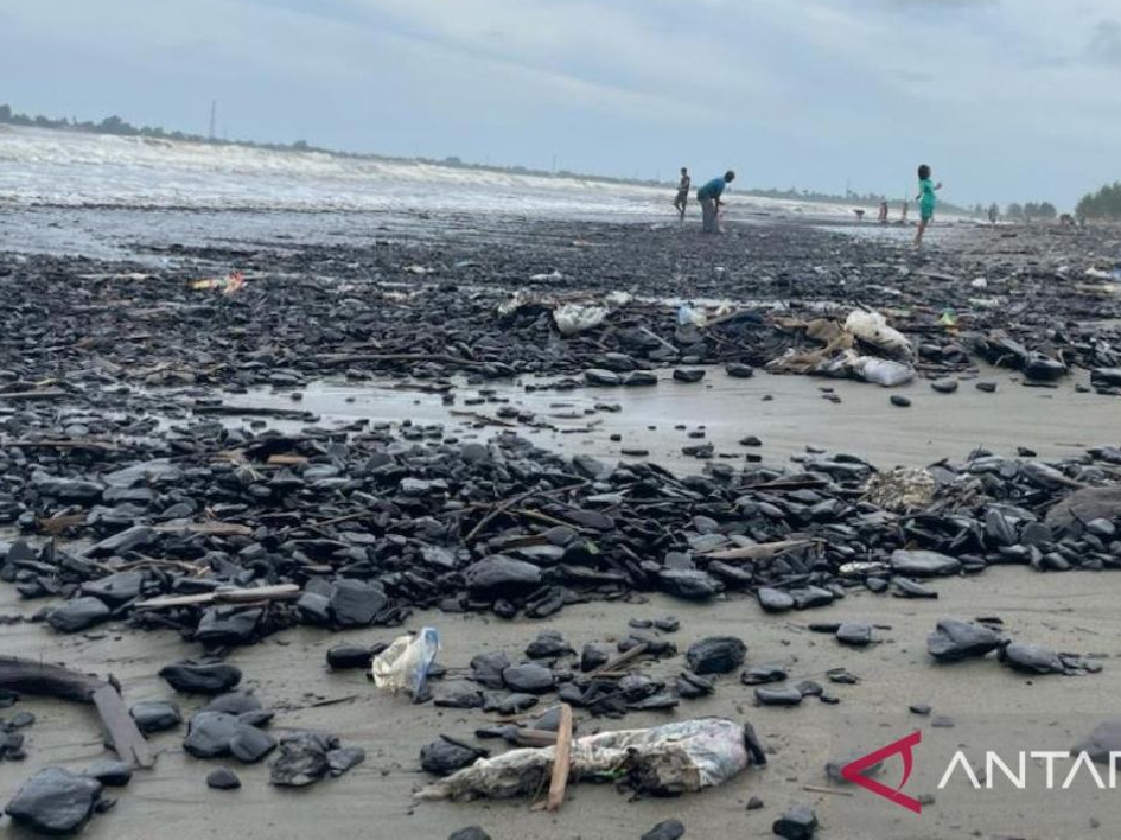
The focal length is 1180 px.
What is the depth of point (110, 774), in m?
3.043
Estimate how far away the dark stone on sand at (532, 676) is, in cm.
359.4
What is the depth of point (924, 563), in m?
4.633
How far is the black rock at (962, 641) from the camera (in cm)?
380.9
